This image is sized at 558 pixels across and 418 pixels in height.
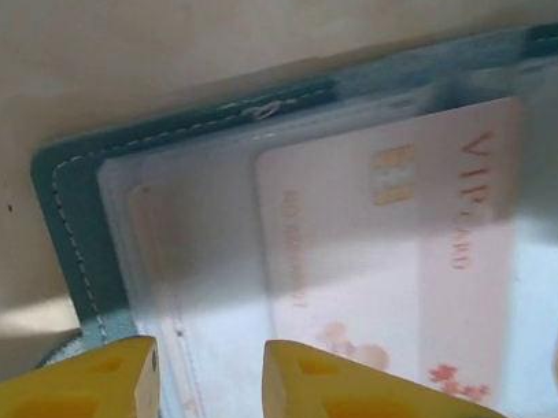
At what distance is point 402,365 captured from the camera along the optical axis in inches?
5.13

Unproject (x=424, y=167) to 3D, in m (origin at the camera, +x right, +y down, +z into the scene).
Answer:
(0.028, -0.008, 0.109)

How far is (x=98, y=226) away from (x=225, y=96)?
0.111ft

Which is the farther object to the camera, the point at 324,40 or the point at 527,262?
the point at 527,262

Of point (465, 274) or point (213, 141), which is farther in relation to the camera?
point (465, 274)

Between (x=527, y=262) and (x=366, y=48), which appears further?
(x=527, y=262)

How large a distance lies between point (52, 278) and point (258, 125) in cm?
5.0

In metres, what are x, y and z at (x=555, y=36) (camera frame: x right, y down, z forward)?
(0.055, -0.035, 0.112)

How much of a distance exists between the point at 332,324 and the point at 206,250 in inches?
1.32

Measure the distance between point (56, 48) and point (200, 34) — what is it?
0.082 ft

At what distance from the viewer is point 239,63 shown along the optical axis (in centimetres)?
9.8

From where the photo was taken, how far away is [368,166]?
0.106 metres

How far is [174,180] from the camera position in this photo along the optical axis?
9.6 centimetres

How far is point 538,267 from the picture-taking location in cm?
12.9

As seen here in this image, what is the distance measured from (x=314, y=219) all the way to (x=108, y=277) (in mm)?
41

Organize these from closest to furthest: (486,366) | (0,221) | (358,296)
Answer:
(0,221)
(358,296)
(486,366)

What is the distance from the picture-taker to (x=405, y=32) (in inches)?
4.28

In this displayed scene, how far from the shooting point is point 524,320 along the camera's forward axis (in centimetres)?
13.6

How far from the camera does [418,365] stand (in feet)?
0.434

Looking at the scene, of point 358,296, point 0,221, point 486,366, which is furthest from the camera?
point 486,366

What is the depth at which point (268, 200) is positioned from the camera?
0.103 meters

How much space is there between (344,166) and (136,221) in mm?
40

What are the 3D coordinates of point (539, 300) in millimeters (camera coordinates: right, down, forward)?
(59, 21, 134)
